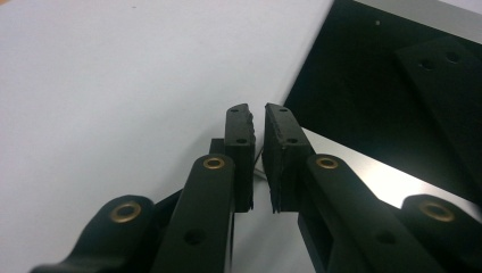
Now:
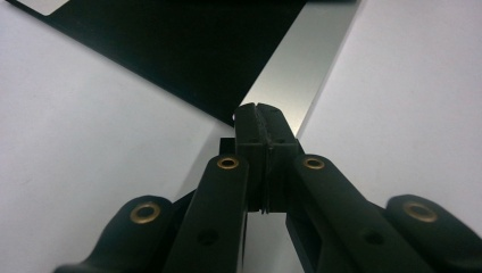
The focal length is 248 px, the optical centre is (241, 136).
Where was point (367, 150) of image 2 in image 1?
out of view
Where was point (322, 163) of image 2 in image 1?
on the gripper
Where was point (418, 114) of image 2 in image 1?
out of view
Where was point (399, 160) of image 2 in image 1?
out of view
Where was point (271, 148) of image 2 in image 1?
on the gripper
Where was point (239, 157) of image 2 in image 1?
on the gripper
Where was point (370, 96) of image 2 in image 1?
out of view
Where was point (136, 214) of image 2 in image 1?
on the gripper
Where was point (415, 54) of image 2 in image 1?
out of view
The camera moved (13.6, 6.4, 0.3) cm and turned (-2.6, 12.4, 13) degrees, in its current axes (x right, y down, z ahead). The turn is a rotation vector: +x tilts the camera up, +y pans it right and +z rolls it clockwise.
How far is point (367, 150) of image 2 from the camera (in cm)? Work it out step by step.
Same point in image 1: out of view, so can't triangulate
Estimated depth ≈ 11.8 cm
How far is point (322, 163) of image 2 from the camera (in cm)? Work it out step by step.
Same point in image 1: it moves with the camera, so can't triangulate
Estimated depth ≈ 7.6 cm
